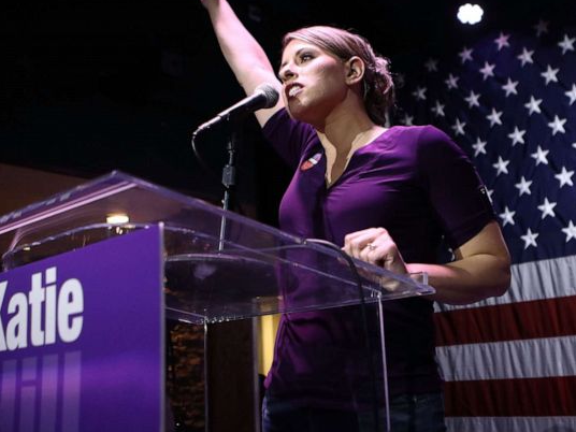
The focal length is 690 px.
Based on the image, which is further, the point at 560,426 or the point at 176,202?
the point at 560,426

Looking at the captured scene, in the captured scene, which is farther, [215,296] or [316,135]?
[316,135]

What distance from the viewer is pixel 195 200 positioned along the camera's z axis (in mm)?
777

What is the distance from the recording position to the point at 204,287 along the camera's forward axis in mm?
967

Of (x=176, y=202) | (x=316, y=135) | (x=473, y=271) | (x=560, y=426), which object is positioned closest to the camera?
(x=176, y=202)

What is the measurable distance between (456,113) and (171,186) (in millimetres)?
2283

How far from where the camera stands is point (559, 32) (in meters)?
4.89

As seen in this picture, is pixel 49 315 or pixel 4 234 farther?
pixel 4 234

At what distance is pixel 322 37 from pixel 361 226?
426mm

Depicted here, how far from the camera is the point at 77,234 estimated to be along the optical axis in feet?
2.95

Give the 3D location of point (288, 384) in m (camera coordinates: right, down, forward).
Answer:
(0.00, 0.25, 1.03)

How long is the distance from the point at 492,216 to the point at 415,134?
192 millimetres

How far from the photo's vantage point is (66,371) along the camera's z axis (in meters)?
0.77

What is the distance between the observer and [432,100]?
562 centimetres

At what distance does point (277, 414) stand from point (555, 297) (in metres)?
4.06

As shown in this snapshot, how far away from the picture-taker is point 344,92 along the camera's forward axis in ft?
4.36

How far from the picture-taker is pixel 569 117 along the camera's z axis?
15.5 feet

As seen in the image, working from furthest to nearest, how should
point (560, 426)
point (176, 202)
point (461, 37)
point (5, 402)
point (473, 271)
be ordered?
1. point (461, 37)
2. point (560, 426)
3. point (473, 271)
4. point (5, 402)
5. point (176, 202)

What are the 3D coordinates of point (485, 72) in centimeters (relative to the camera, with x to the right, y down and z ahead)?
(154, -112, 528)

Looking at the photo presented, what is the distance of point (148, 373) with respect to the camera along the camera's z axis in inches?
26.0

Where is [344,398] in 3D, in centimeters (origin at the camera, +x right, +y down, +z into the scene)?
(8, 24, 92)

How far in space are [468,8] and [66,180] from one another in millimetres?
3178

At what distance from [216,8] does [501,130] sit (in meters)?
3.81
